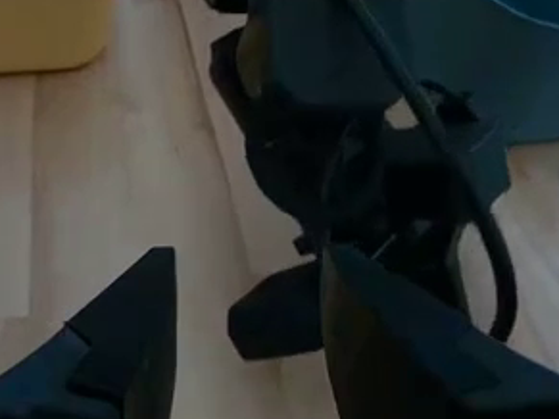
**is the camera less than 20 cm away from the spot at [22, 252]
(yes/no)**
no

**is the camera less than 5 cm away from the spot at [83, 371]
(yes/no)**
no

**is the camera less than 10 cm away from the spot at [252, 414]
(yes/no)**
no

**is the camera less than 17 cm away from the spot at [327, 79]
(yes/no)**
no

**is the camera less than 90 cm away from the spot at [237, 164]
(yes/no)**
yes

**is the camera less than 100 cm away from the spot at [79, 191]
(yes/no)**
yes

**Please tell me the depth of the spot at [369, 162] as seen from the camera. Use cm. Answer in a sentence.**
The image puts the spot at [369, 162] at a depth of 30.0 cm.

